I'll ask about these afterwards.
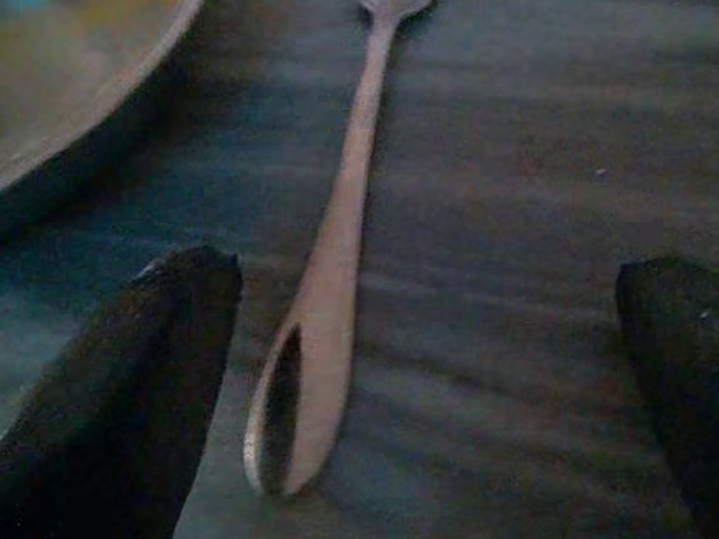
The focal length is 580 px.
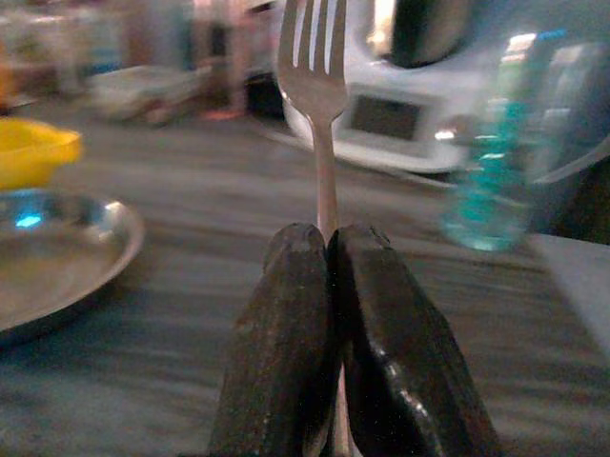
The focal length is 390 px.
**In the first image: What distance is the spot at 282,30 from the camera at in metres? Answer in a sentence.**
It's 0.140 meters away.

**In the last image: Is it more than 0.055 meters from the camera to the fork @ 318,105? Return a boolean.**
true

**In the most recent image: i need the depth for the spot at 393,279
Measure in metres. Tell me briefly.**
0.069 meters.

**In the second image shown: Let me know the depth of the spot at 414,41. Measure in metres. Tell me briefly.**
Depth: 0.457 meters.

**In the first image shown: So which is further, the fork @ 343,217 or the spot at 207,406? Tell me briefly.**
The fork @ 343,217, I'd say.

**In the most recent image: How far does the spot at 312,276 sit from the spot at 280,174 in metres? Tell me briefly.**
approx 0.381 meters

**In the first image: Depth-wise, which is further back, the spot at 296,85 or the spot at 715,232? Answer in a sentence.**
That's the spot at 296,85.

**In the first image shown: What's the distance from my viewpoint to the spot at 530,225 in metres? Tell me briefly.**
Roughly 0.109 meters from the viewpoint.

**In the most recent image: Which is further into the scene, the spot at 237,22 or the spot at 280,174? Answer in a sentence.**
The spot at 237,22 is deeper.

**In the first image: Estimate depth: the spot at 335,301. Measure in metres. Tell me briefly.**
Looks like 0.106 meters.

